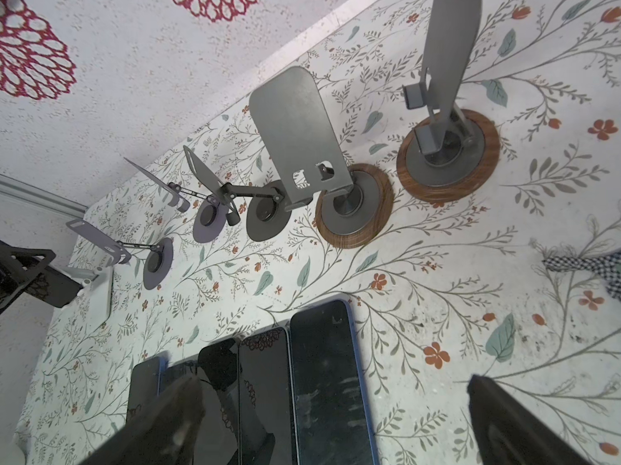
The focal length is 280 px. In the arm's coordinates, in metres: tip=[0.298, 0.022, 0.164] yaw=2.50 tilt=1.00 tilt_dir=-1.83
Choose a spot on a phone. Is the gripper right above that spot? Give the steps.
Phone: pixel (337, 449)
Where the gripper would land: (439, 383)
Gap right in the picture: about -0.088 m
Gap up in the picture: about -0.048 m
Picture right, in the arm's axes = (cos(yaw), sin(yaw)) = (cos(2.50), sin(2.50)) = (-0.801, 0.598)
Picture up, in the arm's axes = (-sin(yaw), cos(yaw)) = (-0.598, -0.801)
Move = gap right * picture right + gap up * picture up = -0.088 * (-0.801, 0.598) + (-0.048) * (-0.598, -0.801) = (0.099, -0.014) m
New position = tip + move = (0.298, 0.022) + (0.099, -0.014) = (0.397, 0.008) m
Distance to move = sqrt(0.099^2 + (-0.014)^2) = 0.100 m
Lined up (within 0.02 m)? 0.100 >= 0.02, so no
